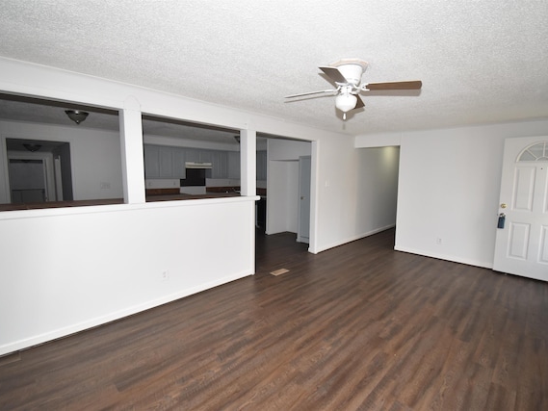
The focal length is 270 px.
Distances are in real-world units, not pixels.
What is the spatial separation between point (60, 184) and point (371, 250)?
7.59 meters

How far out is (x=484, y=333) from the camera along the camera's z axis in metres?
2.67

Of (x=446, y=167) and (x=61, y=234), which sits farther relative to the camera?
(x=446, y=167)

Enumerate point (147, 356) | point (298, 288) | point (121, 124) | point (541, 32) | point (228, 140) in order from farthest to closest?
point (228, 140)
point (298, 288)
point (121, 124)
point (147, 356)
point (541, 32)

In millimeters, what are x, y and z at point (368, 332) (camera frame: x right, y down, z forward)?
(955, 1278, 2714)

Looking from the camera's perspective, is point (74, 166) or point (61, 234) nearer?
point (61, 234)

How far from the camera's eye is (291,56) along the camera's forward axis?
2014mm

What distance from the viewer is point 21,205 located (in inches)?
106

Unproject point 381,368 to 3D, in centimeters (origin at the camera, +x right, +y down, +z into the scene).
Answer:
(89, 134, 221)

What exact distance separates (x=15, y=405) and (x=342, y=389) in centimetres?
222

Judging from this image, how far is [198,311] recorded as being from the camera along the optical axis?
3150 mm

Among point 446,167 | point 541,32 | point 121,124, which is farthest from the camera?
point 446,167

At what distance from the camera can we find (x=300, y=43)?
5.94 ft

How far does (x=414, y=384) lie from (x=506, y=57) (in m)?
2.49

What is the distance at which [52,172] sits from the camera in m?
7.17

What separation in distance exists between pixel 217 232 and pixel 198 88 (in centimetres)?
183

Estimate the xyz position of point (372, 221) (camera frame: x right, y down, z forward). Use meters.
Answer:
(2.57, 0.43, 7.02)

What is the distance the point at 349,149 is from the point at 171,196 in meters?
3.94

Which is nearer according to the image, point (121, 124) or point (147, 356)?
point (147, 356)

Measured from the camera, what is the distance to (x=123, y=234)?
117 inches

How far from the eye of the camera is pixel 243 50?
1956 mm

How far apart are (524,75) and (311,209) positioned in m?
3.70

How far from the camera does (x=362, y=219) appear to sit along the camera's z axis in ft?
21.8
